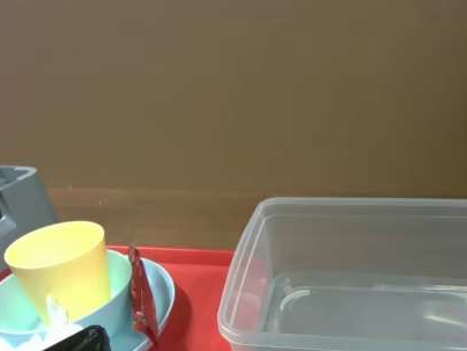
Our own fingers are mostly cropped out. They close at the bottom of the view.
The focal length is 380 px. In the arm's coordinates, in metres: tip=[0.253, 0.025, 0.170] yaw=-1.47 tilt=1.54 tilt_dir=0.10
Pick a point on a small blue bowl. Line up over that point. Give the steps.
Small blue bowl: pixel (10, 307)
Spot straight below the gripper: below the image
Error right in the image ≈ -0.244 m
Error up in the image ≈ 0.178 m
Image right, in the arm's axes = (cos(yaw), sin(yaw)) = (cos(-1.47), sin(-1.47)) = (0.101, -0.995)
Image up, in the arm's axes = (-sin(yaw), cos(yaw)) = (0.995, 0.101)
Move = error right * image right + error up * image up = -0.244 * (0.101, -0.995) + 0.178 * (0.995, 0.101) = (0.152, 0.261) m
Goal = tip + move = (0.253, 0.025) + (0.152, 0.261) = (0.405, 0.286) m
Distance to move = sqrt(0.152^2 + 0.261^2) = 0.302 m
Lined up before moving (within 0.02 m)? 0.302 >= 0.02, so no
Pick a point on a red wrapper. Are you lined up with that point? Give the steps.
Red wrapper: pixel (142, 294)
Spot straight below the gripper: below the image
Error right in the image ≈ -0.127 m
Error up in the image ≈ 0.178 m
Image right, in the arm's axes = (cos(yaw), sin(yaw)) = (cos(-1.47), sin(-1.47)) = (0.101, -0.995)
Image up, in the arm's axes = (-sin(yaw), cos(yaw)) = (0.995, 0.101)
Move = error right * image right + error up * image up = -0.127 * (0.101, -0.995) + 0.178 * (0.995, 0.101) = (0.164, 0.144) m
Goal = tip + move = (0.253, 0.025) + (0.164, 0.144) = (0.417, 0.169) m
Distance to move = sqrt(0.164^2 + 0.144^2) = 0.218 m
Lined up (within 0.02 m)? 0.218 >= 0.02, so no
